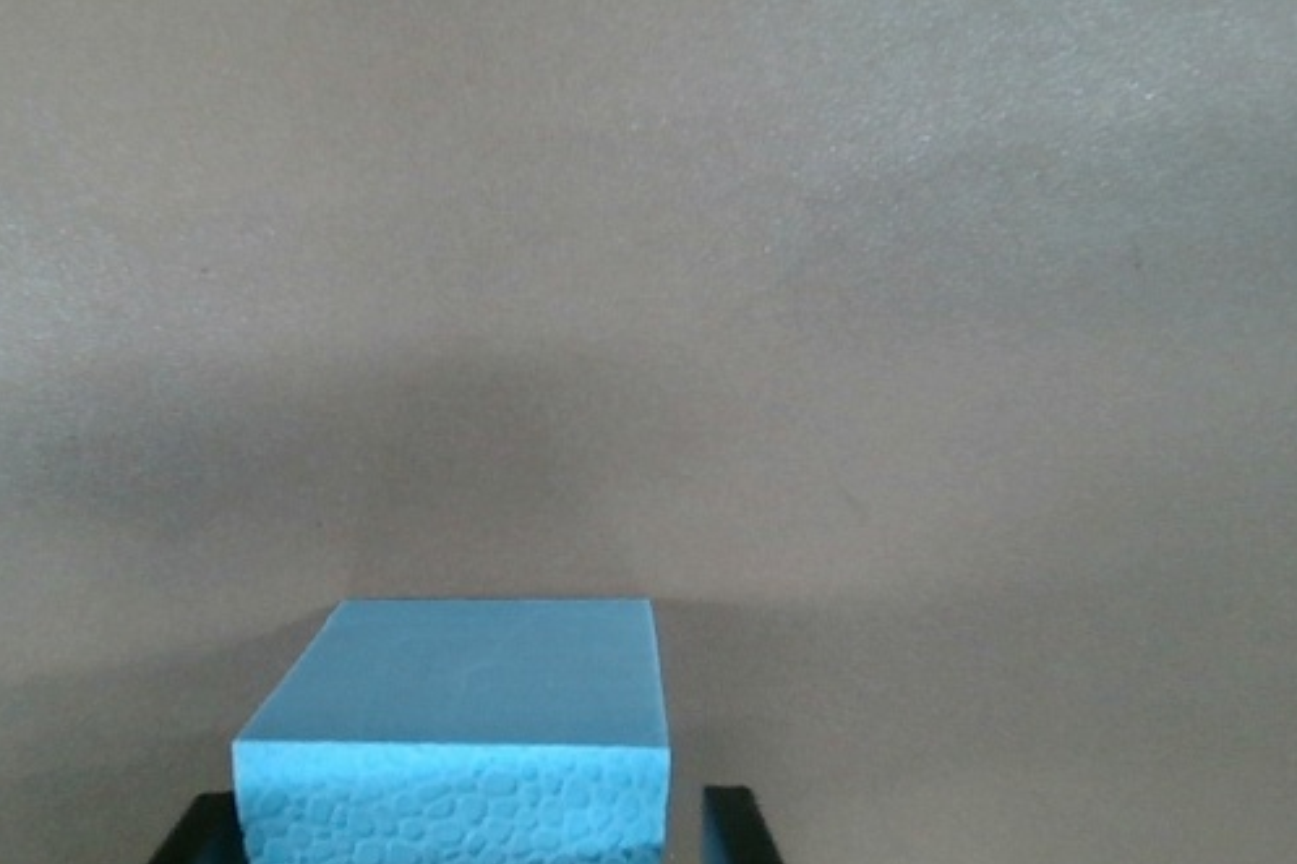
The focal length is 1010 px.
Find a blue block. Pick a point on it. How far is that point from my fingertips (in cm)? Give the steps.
Where the fingertips would meet: pixel (474, 826), depth: about 16.4 cm
Blue block: pixel (450, 779), depth: about 13.2 cm
Forward = object depth - fingertip depth = 13.2 - 16.4 = -3.2 cm
Right of the fingertips: about -0.1 cm
Down from the fingertips: about -1.8 cm
Straight-line distance = sqrt(forward^2 + right^2 + down^2) = sqrt((-3.2)^2 + (-0.1)^2 + (-1.8)^2) = 3.7 cm
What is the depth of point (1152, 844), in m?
0.193
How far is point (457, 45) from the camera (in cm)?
17.3
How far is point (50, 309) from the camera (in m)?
0.185
